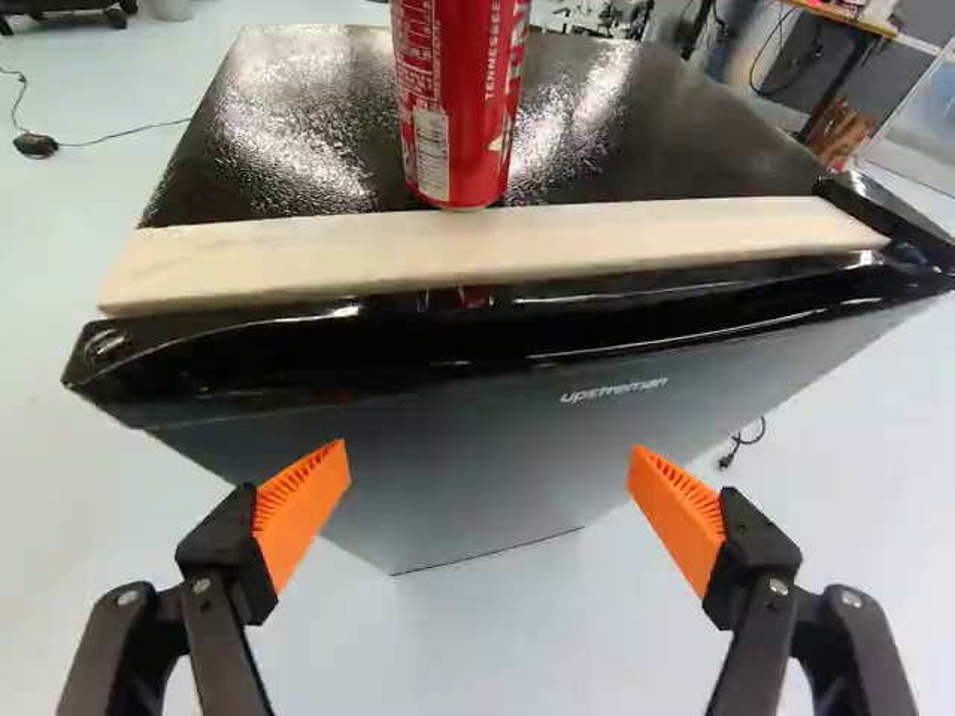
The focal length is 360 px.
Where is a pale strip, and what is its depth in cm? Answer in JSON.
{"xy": [266, 257], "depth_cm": 17.2}
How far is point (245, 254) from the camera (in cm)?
17.2
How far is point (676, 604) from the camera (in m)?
0.807
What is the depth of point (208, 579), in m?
0.102
